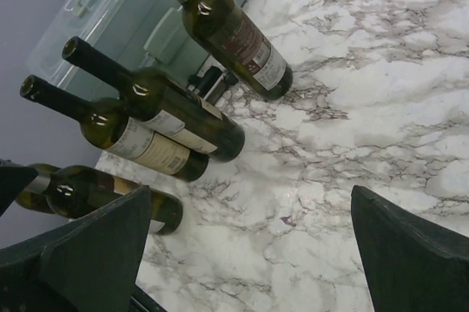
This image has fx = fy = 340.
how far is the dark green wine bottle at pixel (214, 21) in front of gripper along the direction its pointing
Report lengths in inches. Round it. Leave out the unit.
12
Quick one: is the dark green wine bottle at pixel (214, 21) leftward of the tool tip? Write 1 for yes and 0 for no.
1
